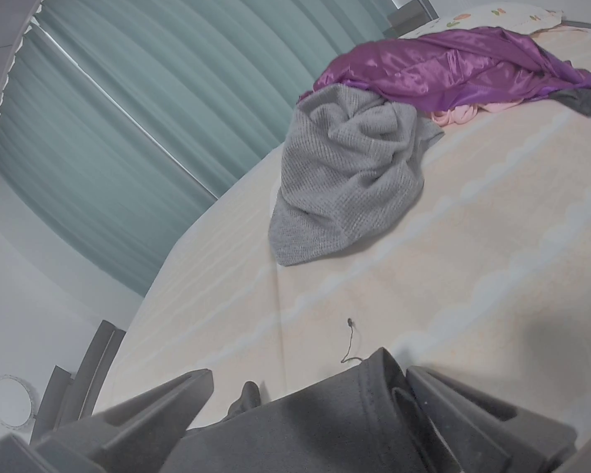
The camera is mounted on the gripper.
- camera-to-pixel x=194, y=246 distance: 0.741 m.
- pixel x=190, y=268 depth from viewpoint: 0.567 m.
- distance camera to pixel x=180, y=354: 0.270 m.
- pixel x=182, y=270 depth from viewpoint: 0.621 m.
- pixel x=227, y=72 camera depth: 1.101 m.
